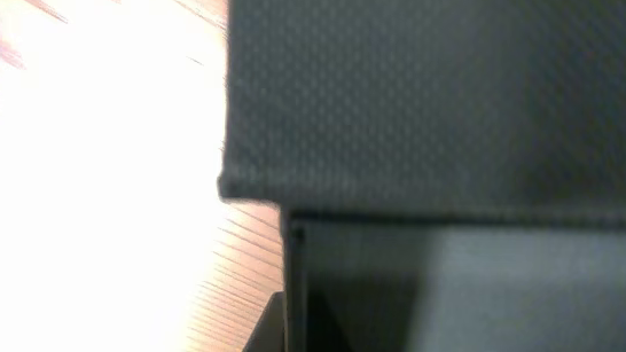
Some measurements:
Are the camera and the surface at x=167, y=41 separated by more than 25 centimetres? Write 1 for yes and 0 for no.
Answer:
0
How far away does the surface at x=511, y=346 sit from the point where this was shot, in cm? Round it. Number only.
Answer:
15
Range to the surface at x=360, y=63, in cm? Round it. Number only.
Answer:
10
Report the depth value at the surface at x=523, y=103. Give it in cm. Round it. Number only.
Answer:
11
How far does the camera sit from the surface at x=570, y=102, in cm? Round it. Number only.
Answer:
11
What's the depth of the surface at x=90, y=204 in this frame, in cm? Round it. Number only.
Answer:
13
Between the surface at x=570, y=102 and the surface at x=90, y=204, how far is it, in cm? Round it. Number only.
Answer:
16
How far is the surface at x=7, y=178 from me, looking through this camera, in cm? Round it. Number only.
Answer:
13
